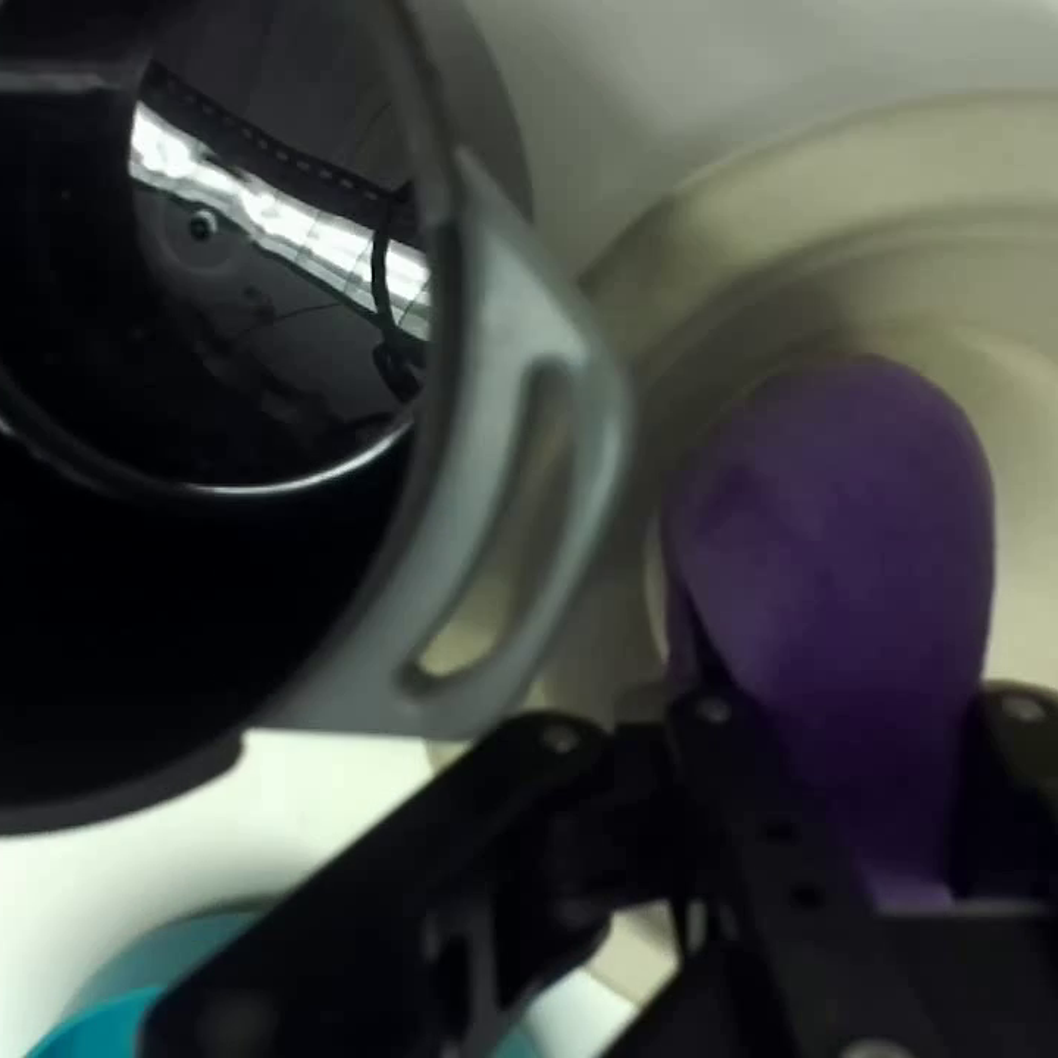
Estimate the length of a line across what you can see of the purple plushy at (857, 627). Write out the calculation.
Physical size ≈ 4.2 cm
Edge pixels: (670, 627), (988, 627)
Apparent size = 988 − 670 = 318 px
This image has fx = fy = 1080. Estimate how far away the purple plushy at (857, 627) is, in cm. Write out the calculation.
Distance = focal length × physical size ÷ apparent size = 1080 × 4.2 ÷ 318 = 14.3 cm
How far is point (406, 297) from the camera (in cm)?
17.5
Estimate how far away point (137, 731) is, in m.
0.12
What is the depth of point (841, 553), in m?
0.14
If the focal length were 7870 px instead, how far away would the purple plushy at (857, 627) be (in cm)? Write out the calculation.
Distance = focal length × physical size ÷ apparent size = 7870 × 4.2 ÷ 318 = 103.9 cm
